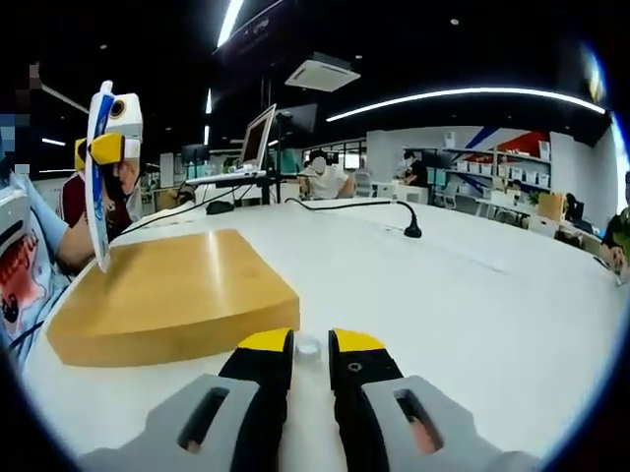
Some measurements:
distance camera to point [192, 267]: 17.0 centimeters.
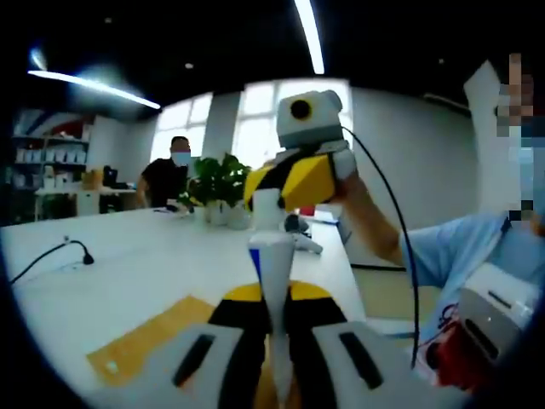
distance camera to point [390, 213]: 205.0 centimeters.
